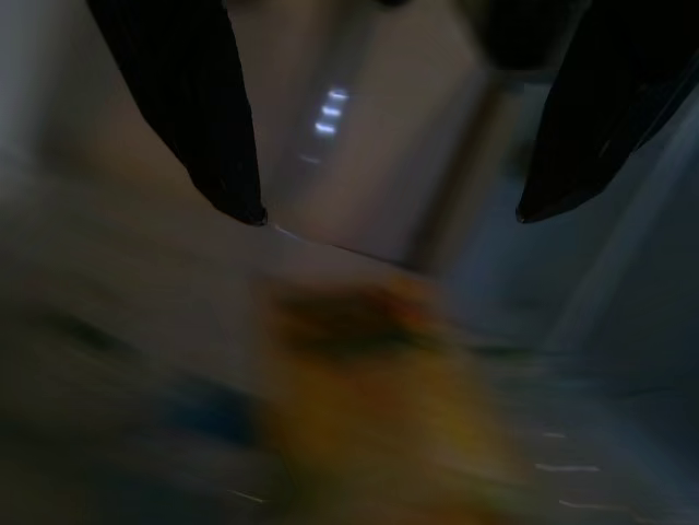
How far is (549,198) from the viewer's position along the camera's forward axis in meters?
0.098

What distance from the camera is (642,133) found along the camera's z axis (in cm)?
7.5

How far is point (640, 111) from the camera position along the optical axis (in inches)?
2.79

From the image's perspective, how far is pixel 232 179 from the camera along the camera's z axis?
0.295 feet

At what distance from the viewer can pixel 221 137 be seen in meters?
0.082
